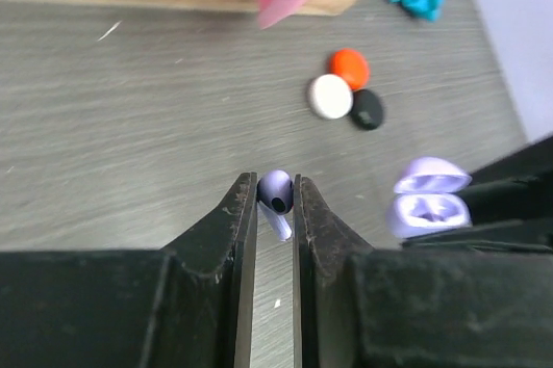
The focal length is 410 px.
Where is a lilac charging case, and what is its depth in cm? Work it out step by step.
Location: (426, 208)
Edge pixels: (428, 232), (429, 157)
Size in pixels = √((429 − 428)² + (232 − 157)²) = 75 px
Real size ≈ 4.3 cm
Depth = focal length × real size ÷ size in pixels = 410 × 4.3 ÷ 75 = 23.5 cm
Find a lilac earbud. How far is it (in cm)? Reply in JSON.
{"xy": [275, 186], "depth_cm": 13.6}
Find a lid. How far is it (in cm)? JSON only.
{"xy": [428, 176], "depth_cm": 22.7}
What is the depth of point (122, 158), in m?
0.31
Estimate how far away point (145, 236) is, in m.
0.30
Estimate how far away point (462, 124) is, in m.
0.60
